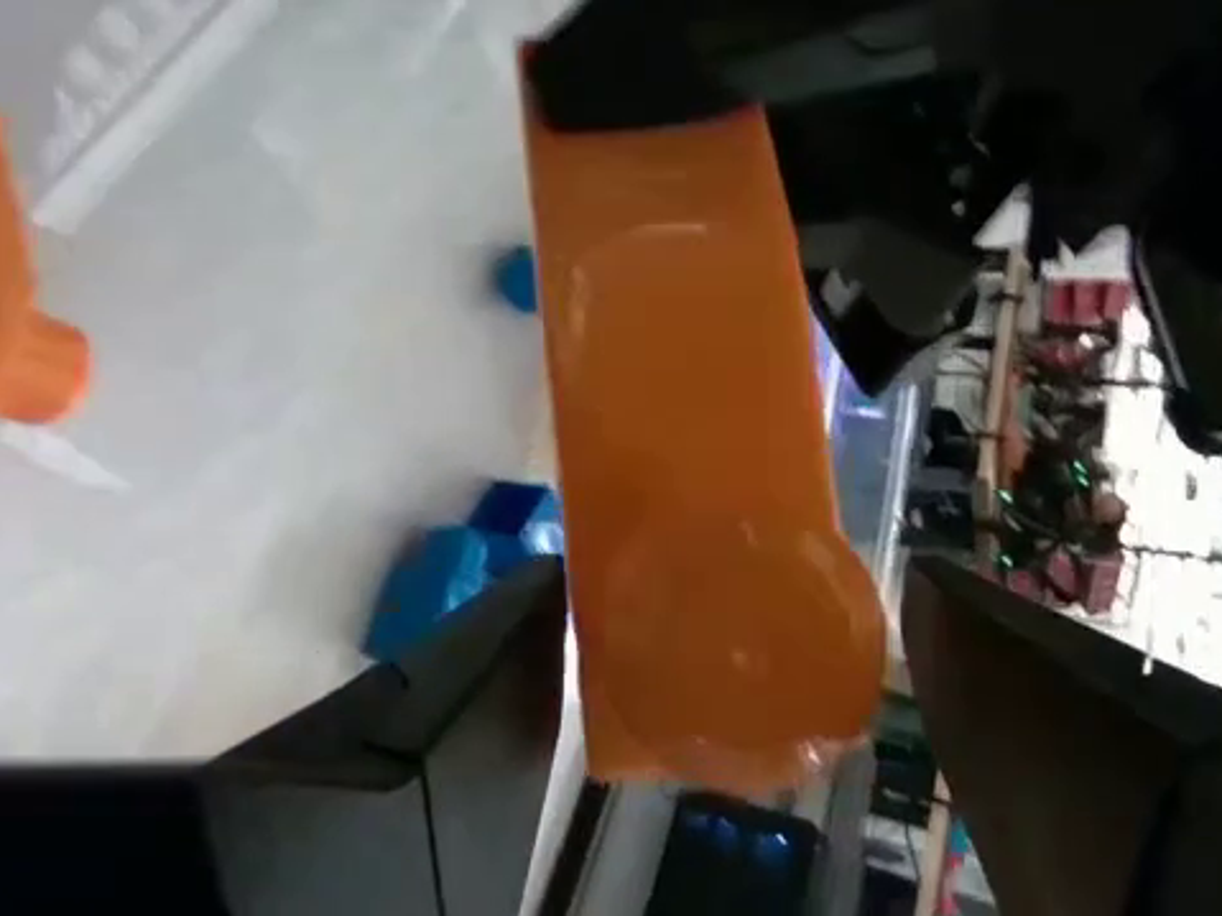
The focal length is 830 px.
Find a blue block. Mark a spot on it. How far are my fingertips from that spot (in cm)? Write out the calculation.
Where the fingertips would meet: at (726, 598), depth ≈ 10.9 cm
Blue block: at (437, 575), depth ≈ 32.4 cm
Forward = object depth − fingertip depth = 32.4 − 10.9 = 21.5 cm
Right of the fingertips ≈ -9.2 cm
Down from the fingertips ≈ 2.8 cm
Total distance = √(forward² + right² + down²) = √(21.5² + (-9.2)² + 2.8²) = 23.6 cm
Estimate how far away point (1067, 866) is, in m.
0.070
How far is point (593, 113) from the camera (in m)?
0.106
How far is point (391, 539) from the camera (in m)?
0.335
